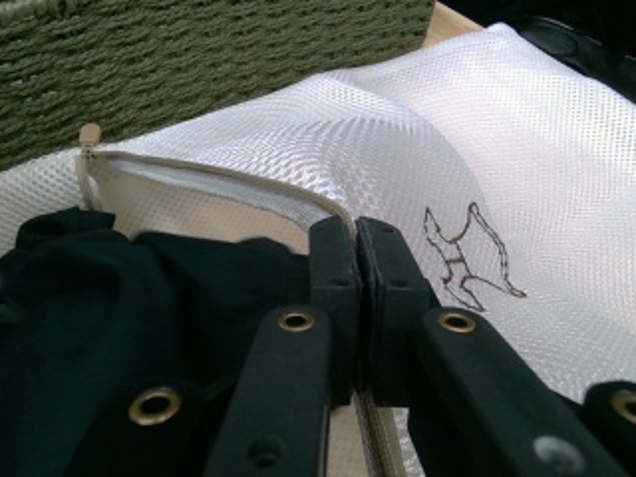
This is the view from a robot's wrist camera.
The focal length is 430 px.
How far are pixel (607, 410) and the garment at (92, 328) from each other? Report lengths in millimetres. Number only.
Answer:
136
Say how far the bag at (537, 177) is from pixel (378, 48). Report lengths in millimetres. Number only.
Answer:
166
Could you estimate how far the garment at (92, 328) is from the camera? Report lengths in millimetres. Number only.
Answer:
136
